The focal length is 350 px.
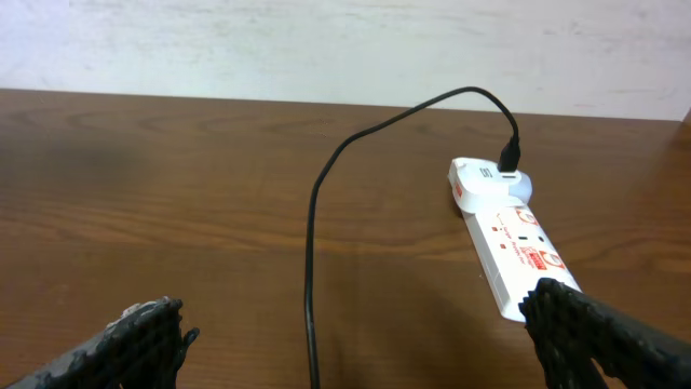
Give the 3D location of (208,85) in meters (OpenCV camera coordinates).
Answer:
(-0.226, -0.181, 0.592)

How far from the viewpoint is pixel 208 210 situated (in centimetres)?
36.6

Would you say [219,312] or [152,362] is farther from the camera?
[219,312]

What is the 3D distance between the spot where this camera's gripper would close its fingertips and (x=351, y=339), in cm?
17.2

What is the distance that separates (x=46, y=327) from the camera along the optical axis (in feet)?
0.83

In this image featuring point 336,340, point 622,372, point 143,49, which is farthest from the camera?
point 143,49

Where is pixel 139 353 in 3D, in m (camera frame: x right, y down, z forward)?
(-0.045, 0.035, 0.077)

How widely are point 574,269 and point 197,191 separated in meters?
0.39

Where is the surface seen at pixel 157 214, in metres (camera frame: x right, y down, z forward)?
(-0.190, 0.022, 0.357)

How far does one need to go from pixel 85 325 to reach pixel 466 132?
499 millimetres

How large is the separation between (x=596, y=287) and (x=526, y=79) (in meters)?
0.38

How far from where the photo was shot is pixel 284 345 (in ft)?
0.81

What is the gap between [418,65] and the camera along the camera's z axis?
21.92 inches

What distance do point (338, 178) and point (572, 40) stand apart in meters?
0.42

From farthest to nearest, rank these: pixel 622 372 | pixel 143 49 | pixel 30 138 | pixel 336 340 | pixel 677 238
pixel 143 49, pixel 30 138, pixel 677 238, pixel 336 340, pixel 622 372

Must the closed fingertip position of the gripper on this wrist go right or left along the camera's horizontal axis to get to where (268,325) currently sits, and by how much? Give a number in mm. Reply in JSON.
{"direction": "left", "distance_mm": 55}

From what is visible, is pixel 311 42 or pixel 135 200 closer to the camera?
pixel 135 200

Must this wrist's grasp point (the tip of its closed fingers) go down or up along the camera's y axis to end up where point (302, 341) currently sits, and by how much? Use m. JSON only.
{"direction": "down", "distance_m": 0.071}

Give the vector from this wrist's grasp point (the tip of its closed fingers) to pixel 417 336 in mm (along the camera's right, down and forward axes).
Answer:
(55, 70, 160)

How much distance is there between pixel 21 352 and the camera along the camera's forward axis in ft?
0.78

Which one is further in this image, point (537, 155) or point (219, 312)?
point (537, 155)

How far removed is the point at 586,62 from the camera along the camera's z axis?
53.9 centimetres

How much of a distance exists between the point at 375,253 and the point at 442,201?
113 mm

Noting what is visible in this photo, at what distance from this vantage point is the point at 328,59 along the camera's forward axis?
1.831 ft

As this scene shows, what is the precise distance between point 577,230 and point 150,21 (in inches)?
25.28

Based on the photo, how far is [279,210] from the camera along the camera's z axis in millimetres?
369

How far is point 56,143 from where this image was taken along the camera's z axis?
18.44 inches
